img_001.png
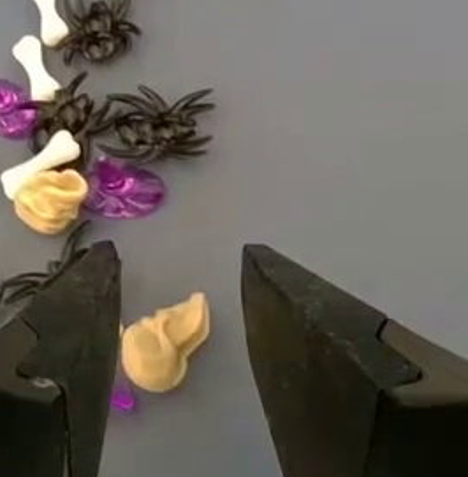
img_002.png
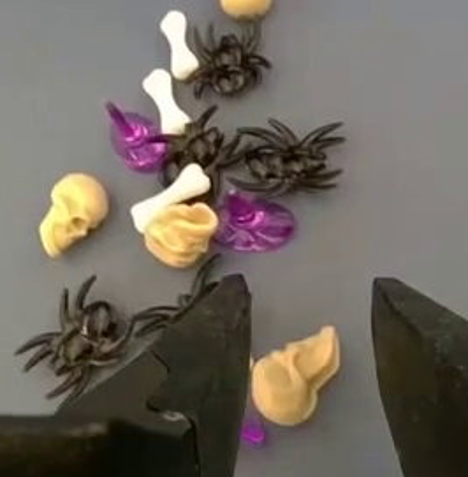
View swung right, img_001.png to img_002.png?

No.

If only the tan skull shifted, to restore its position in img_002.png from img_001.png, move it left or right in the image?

Right.

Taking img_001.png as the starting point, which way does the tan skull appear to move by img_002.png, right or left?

Right.

